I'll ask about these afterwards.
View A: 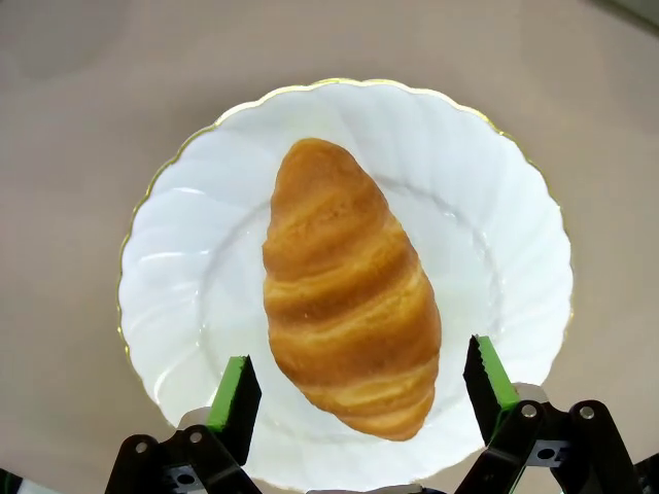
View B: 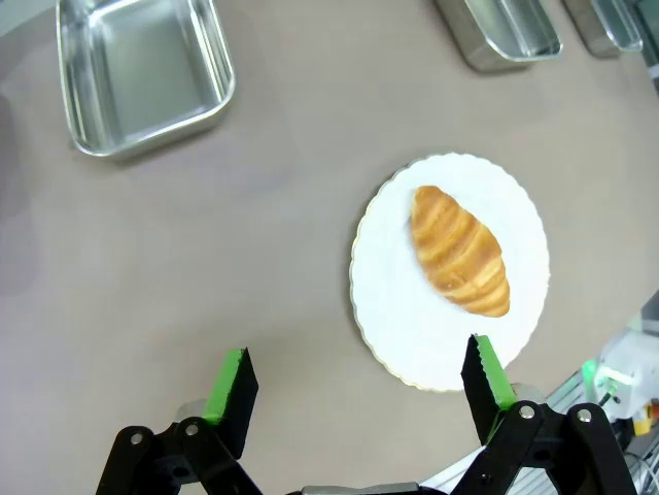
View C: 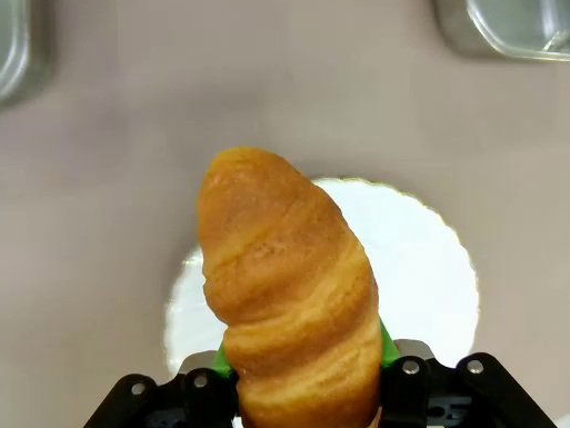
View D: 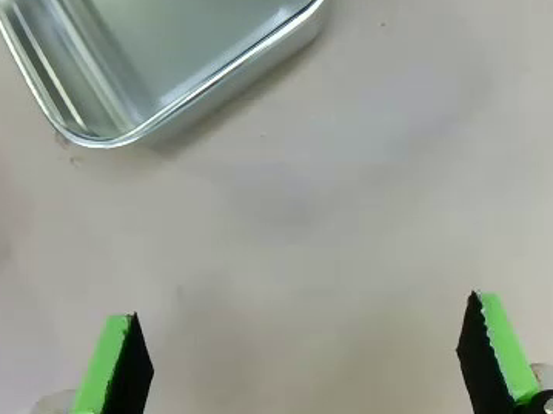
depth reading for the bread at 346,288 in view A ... 12.4 cm
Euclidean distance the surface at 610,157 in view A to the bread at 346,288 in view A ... 16.1 cm
